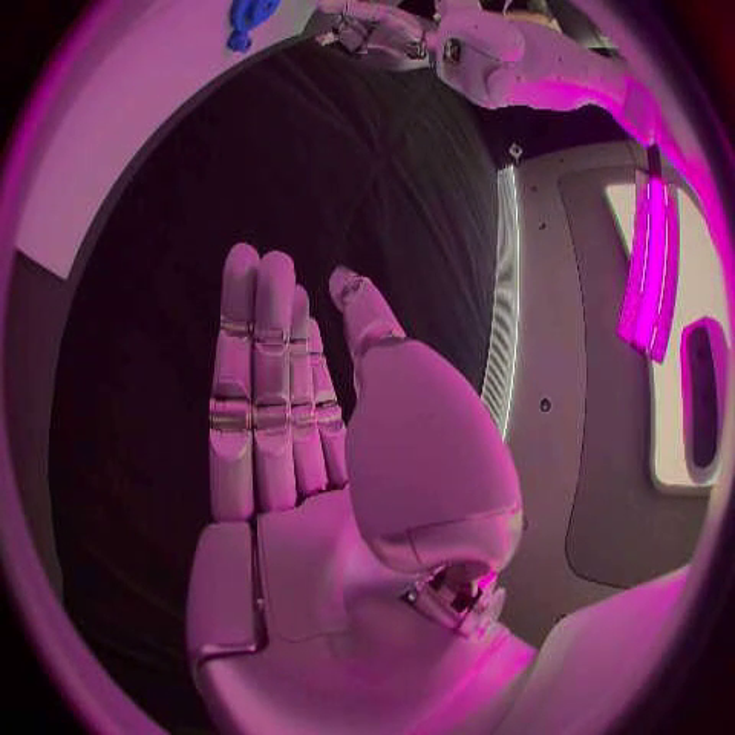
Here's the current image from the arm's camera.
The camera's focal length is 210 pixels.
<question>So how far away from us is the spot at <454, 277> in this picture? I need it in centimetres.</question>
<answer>100.1 cm</answer>
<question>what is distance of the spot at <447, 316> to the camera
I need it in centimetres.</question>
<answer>97.3 cm</answer>
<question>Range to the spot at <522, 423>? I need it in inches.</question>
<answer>50.8 in</answer>
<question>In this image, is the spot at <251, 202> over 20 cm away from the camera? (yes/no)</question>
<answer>Yes</answer>
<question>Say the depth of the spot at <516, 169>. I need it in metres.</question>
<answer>1.532 m</answer>
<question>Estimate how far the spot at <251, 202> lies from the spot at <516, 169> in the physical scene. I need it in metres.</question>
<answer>2.746 m</answer>
